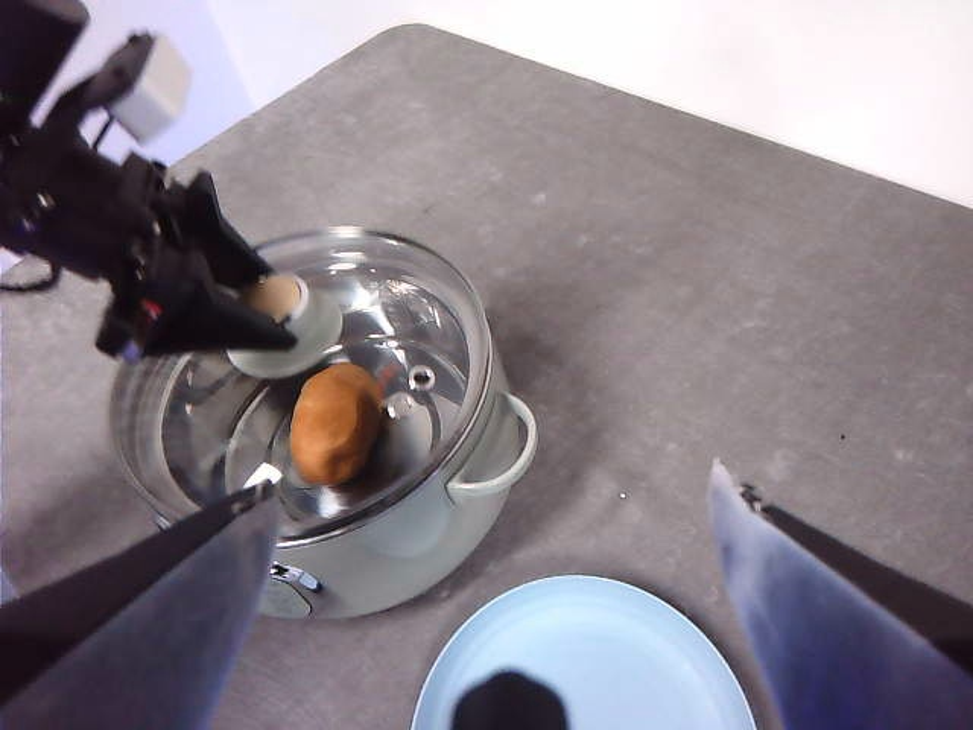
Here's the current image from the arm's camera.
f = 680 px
The potato at (335, 423): how wide?
A: 6 centimeters
B: 11 centimeters
Answer:
A
How long does the potato at (335, 423) measure from end to end?
A: 6 centimeters
B: 18 centimeters
C: 13 centimeters
D: 9 centimeters
Answer:
D
What depth would a depth sensor at the camera report for the potato at (335, 423)?
A: 46 centimeters
B: 97 centimeters
Answer:
A
